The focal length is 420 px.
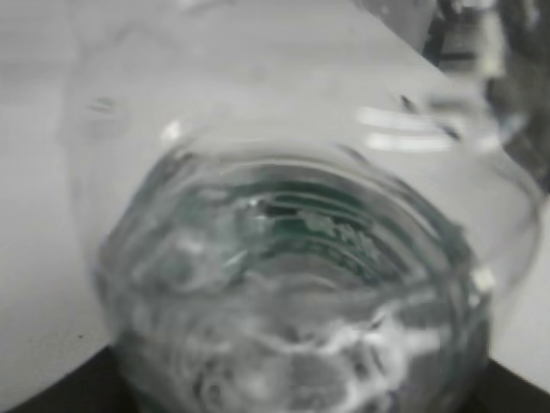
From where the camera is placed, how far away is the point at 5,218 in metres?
0.212
